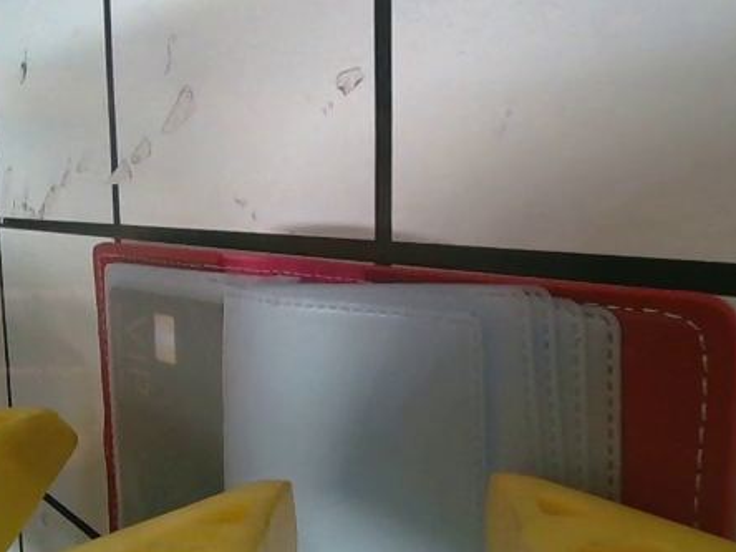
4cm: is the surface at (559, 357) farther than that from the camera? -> Yep.
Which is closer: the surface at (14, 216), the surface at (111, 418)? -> surface at (111, 418)
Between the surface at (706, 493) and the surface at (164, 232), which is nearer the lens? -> surface at (706, 493)
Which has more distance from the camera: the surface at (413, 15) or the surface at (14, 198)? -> surface at (14, 198)
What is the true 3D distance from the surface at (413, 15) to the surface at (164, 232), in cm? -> 8.9
